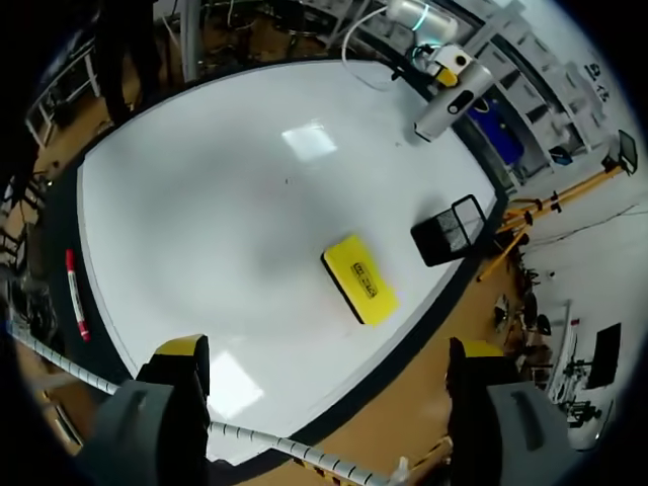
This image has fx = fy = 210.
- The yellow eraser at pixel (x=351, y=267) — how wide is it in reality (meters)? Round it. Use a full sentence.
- The width of the yellow eraser at pixel (x=351, y=267) is 0.05 m.
